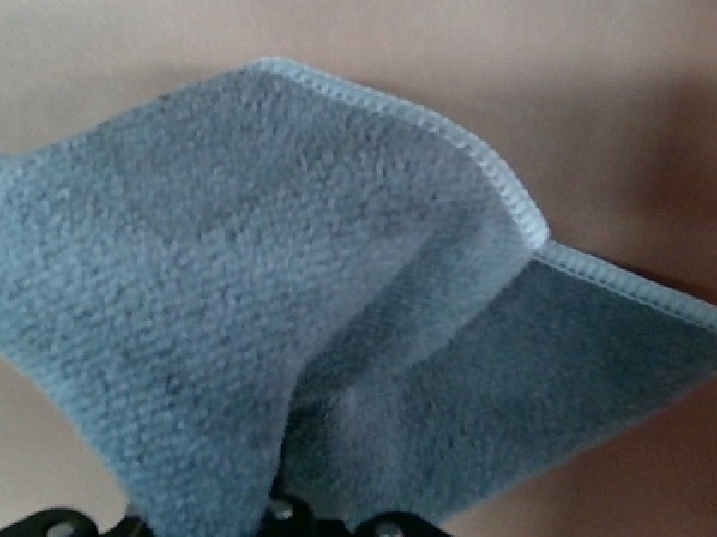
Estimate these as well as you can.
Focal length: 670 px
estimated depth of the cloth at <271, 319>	4.7 in
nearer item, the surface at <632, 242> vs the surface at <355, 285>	the surface at <355, 285>
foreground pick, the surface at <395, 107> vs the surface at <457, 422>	the surface at <395, 107>
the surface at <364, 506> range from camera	6.4 in
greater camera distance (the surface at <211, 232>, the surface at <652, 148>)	the surface at <652, 148>
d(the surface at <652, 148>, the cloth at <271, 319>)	4.1 in
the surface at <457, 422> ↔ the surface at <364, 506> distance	1.2 in
